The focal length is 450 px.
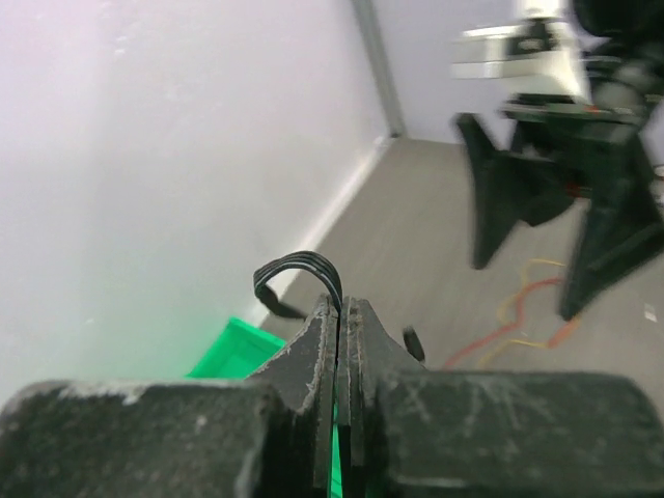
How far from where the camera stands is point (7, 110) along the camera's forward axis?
0.482 m

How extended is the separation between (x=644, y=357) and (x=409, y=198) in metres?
0.477

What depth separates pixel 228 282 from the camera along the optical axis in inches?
30.24

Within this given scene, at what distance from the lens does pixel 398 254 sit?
2.619 ft

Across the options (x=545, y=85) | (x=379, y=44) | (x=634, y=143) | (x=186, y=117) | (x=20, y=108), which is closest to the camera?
(x=634, y=143)

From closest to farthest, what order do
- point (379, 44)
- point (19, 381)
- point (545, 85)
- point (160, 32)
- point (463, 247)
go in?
point (545, 85), point (19, 381), point (160, 32), point (463, 247), point (379, 44)

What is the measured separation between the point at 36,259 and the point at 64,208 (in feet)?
0.221

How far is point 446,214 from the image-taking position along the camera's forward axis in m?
0.821

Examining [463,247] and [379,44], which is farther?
[379,44]

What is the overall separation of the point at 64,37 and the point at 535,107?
0.503 m

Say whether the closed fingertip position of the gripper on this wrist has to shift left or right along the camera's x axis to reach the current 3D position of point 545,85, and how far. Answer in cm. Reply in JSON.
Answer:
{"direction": "right", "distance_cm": 12.1}

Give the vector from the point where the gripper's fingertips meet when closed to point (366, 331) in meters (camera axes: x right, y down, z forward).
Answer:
(0.004, 0.001, -0.042)

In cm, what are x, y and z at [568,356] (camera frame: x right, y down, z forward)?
(31.8, 14.5, 58.4)

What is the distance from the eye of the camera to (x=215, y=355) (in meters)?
0.745

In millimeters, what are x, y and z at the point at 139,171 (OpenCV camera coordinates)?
(-254, -102, 606)

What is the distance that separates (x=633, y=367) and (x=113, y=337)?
688 millimetres

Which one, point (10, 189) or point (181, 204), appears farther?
point (181, 204)

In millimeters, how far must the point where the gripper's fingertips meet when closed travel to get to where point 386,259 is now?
656

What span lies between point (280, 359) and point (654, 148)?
34.30 inches

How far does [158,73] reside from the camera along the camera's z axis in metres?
0.595

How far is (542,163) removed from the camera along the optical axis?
30.4cm

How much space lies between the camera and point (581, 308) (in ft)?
0.898

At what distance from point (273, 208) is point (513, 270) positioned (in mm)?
422

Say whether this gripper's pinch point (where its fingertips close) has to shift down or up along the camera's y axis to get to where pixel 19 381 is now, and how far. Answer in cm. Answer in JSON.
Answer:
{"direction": "down", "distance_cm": 13.9}

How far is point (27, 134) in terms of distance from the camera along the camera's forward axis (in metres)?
0.500

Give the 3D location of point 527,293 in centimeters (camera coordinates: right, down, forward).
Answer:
(29.7, 6.7, 66.4)

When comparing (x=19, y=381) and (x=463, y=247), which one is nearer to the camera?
(x=19, y=381)
